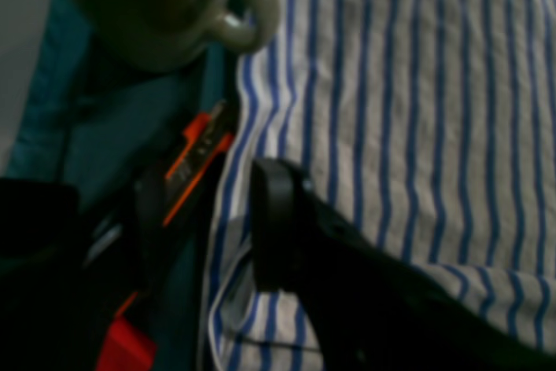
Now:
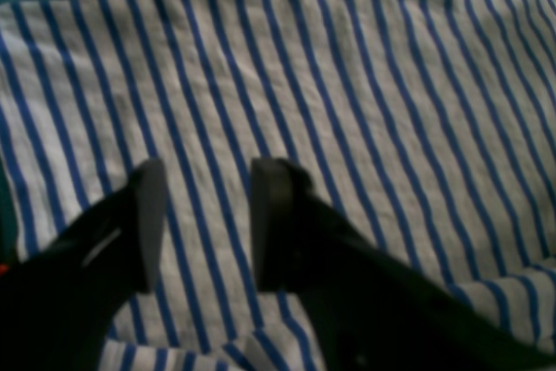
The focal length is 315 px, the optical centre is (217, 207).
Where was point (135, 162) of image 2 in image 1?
[348, 73]
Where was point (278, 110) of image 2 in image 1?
[494, 78]
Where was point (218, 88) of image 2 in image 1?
[447, 35]
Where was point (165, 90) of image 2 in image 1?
[397, 16]
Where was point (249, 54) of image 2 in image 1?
[485, 15]
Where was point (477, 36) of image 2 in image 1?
out of view
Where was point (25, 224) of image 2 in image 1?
[245, 84]
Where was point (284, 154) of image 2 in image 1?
[486, 121]
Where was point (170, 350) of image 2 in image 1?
hidden
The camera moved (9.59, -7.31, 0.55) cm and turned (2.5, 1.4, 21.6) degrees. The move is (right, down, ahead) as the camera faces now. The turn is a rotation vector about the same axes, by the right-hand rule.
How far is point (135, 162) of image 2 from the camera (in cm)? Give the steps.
Same point in image 1: (348, 73)
Lens distortion: small
Corrected for the turn = (348, 73) rotated by (-2.5, -1.4, -21.6) degrees = (283, 54)
Disparity in x = 283 − 135 = 148 px
Pixels from centre = 283 − 217 = 66 px
Depth = (focal length × move right − pixels from centre × move ahead) ÷ disparity = (315 × 9.59 − 66 × 0.55) ÷ 148 = (3020.85 − 36.3) ÷ 148 = 2984.55 ÷ 148 = 20.2 cm
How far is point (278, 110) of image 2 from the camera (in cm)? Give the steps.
Same point in image 1: (494, 78)
Lens distortion: small
Corrected for the turn = (494, 78) rotated by (-2.5, -1.4, -21.6) degrees = (414, 9)
Disparity in x = 414 − 278 = 136 px
Pixels from centre = 414 − 217 = 197 px
Depth = (focal length × move right − pixels from centre × move ahead) ÷ disparity = (315 × 9.59 − 197 × 0.55) ÷ 136 = (3020.85 − 108.35) ÷ 136 = 2912.5 ÷ 136 = 21.4 cm
